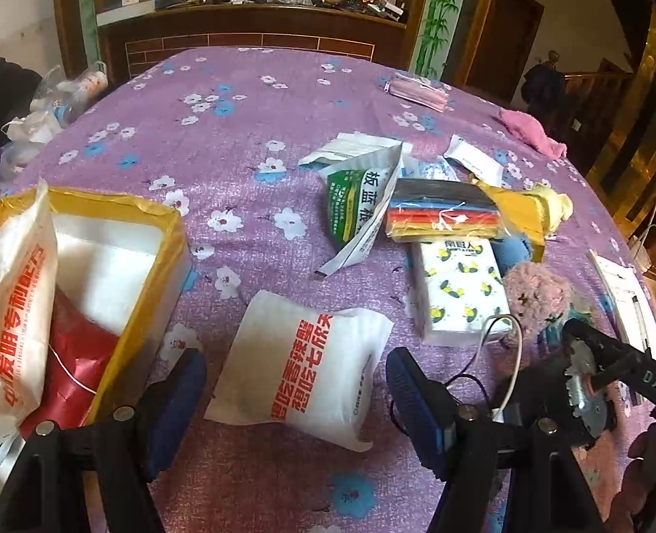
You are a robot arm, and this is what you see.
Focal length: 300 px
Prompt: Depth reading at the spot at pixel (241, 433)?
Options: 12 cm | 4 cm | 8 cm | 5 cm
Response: 12 cm

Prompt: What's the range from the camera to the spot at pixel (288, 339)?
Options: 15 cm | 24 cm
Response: 15 cm

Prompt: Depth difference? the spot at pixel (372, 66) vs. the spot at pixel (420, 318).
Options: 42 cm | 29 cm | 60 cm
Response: 29 cm

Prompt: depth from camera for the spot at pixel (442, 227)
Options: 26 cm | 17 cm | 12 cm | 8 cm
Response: 17 cm

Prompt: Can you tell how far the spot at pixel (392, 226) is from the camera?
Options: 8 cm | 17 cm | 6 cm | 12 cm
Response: 17 cm

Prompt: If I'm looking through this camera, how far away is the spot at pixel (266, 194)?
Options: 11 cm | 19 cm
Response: 19 cm

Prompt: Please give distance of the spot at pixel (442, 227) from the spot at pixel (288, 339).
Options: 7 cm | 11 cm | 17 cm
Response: 11 cm

